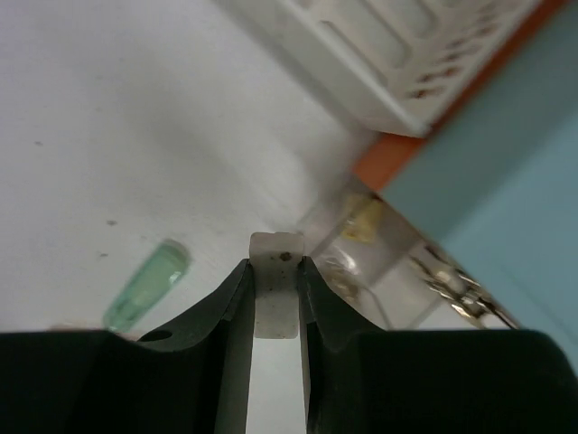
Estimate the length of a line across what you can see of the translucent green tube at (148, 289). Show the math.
True span: about 2.6 cm
Edges: (133, 276), (159, 299)
Span in the image = sqrt((159 - 133)^2 + (299 - 276)^2) = 35 px
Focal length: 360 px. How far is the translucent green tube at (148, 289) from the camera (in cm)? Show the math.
Depth = focal length * true span / span in the image = 360 * 2.6 / 35 = 26.7 cm
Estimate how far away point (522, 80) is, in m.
0.13
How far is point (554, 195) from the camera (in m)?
0.11
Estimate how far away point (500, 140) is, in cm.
11.5
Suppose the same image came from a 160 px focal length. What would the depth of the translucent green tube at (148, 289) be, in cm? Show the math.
Depth = focal length * true span / span in the image = 160 * 2.6 / 35 = 11.9 cm
